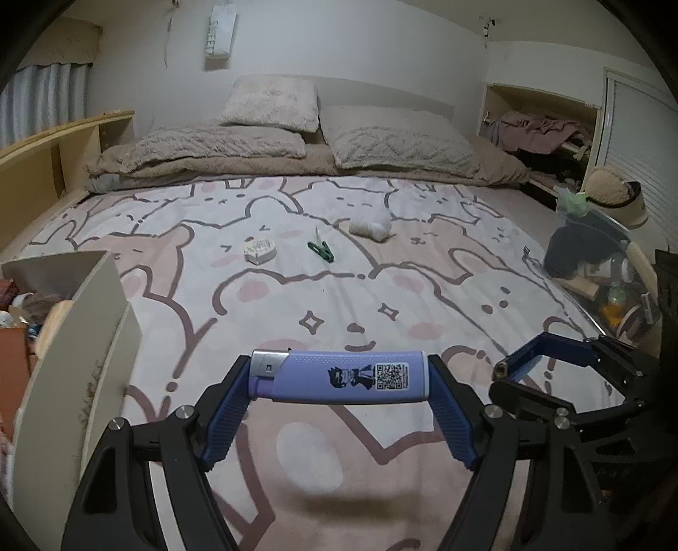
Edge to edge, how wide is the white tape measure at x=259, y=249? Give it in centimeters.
5.0cm
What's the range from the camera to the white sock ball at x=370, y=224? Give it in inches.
18.5in
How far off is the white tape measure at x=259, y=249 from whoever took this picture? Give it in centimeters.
38.7cm
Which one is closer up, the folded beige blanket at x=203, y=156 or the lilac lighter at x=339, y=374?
the lilac lighter
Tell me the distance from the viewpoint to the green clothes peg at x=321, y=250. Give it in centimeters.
40.6cm
